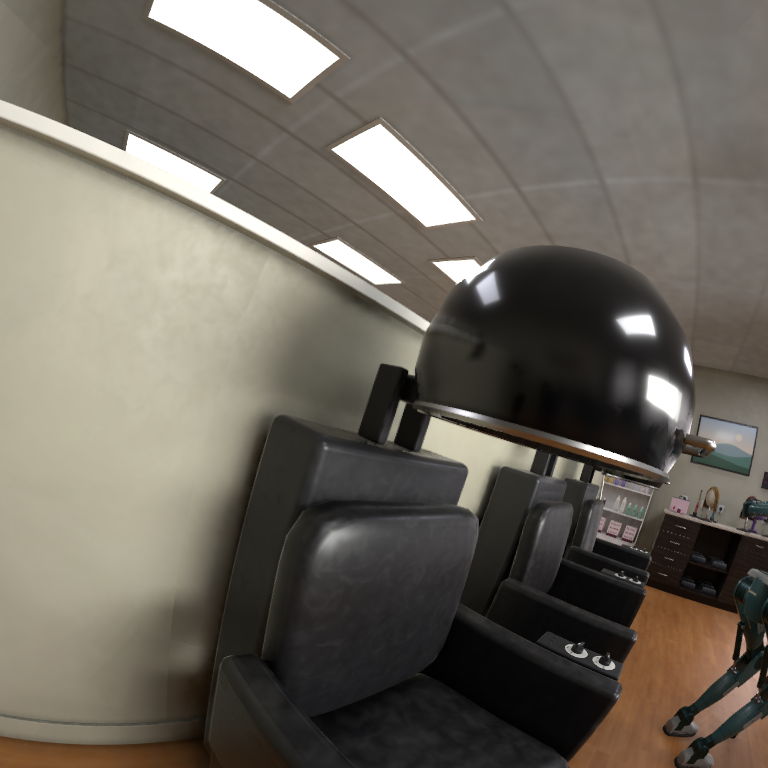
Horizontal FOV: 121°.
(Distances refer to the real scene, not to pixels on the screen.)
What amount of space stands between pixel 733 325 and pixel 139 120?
224.83 inches

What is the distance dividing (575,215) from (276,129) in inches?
88.35

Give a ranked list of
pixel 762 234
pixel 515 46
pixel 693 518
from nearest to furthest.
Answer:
1. pixel 515 46
2. pixel 762 234
3. pixel 693 518

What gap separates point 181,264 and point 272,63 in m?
1.967

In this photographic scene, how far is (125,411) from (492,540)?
114.6cm

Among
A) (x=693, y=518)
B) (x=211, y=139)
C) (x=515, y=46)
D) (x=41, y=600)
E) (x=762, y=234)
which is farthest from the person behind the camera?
(x=693, y=518)

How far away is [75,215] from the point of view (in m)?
0.344

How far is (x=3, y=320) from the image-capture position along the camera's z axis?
297 mm

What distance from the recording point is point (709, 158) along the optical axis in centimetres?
105.5

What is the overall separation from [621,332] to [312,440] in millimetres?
405

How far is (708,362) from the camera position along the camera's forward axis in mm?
3173

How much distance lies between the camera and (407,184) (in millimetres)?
2473

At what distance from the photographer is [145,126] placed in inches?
85.24

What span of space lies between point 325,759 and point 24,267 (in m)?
0.725

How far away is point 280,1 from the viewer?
100.1 centimetres

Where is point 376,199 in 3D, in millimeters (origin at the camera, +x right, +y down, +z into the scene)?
(-64, -1586, 2845)

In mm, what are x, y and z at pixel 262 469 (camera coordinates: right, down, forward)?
(-202, 142, 568)

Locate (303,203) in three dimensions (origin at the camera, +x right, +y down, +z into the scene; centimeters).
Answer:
(-80.1, -179.5, 324.4)

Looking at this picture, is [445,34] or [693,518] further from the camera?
[693,518]

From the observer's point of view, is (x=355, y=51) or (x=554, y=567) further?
(x=355, y=51)

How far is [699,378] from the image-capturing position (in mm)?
3345

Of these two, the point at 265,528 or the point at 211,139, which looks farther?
the point at 211,139

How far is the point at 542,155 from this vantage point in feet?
5.584
